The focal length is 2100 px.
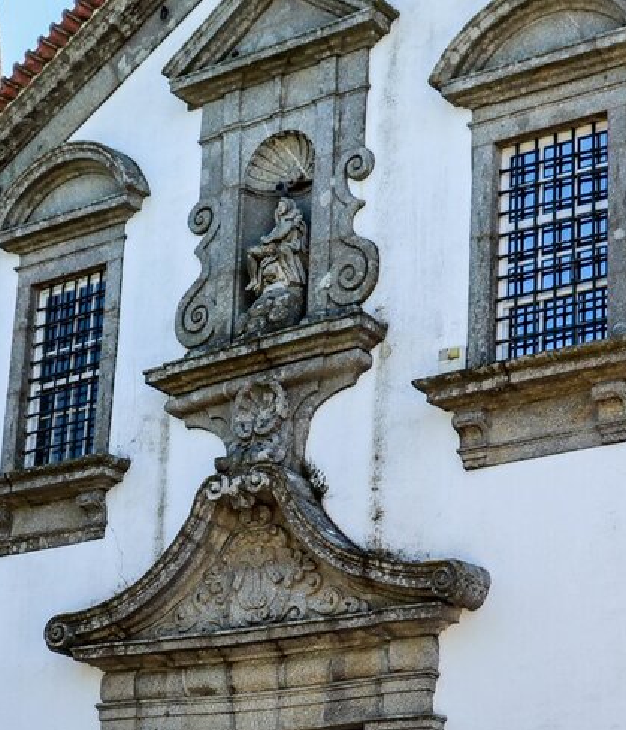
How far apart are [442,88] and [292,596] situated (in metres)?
3.43

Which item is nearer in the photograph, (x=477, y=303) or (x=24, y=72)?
(x=477, y=303)

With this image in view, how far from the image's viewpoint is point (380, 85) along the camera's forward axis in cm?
1428

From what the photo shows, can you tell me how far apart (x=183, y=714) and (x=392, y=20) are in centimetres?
487

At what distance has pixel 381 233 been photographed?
45.6 feet

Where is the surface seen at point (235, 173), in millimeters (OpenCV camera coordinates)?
(-551, -1347, 14892)

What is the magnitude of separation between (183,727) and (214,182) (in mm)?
3902

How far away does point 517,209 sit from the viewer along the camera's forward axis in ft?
43.8

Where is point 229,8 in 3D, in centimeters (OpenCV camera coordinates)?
(-61, -256, 1524)

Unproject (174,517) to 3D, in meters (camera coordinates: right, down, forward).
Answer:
(-0.96, 1.05, 14.43)

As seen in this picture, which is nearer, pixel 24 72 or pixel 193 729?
pixel 193 729

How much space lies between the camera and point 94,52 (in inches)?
637

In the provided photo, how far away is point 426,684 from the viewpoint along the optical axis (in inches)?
498

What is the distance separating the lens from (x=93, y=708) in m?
14.6

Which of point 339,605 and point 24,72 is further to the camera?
point 24,72

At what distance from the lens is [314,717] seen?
43.1 ft

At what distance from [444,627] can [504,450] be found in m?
1.14

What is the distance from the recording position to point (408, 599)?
12670mm

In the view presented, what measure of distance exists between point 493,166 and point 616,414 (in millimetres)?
2020

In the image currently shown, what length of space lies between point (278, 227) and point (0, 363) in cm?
298

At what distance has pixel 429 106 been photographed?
45.7ft
